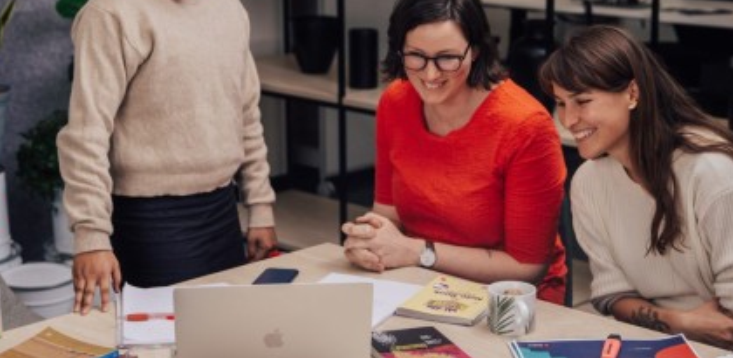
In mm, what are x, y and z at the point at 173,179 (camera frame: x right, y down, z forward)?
(-387, 0, 2575)

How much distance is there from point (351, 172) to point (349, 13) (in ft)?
2.16

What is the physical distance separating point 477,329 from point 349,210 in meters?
2.43

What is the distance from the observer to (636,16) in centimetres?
517

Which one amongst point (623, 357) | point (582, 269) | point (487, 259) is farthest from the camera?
point (582, 269)

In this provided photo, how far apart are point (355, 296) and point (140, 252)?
942 mm

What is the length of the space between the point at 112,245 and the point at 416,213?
65 centimetres

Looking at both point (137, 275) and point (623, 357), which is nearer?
point (623, 357)

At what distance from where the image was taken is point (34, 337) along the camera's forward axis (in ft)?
6.74

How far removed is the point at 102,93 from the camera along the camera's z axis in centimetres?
244

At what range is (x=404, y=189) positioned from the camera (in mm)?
2538

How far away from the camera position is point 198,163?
2589 mm

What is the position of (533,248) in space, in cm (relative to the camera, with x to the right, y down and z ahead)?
(31, 13, 240)

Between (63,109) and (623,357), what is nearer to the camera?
(623,357)

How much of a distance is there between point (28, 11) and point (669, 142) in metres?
2.52

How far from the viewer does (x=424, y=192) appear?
248 cm

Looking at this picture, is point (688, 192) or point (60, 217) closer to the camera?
point (688, 192)

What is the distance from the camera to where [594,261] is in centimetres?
230

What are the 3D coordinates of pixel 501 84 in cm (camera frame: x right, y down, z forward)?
(26, -18, 245)

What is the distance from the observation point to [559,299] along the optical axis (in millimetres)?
2488

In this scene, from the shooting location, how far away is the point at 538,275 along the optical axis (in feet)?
8.01

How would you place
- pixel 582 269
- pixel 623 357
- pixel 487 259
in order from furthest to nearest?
pixel 582 269 > pixel 487 259 > pixel 623 357

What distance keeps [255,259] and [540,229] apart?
648mm
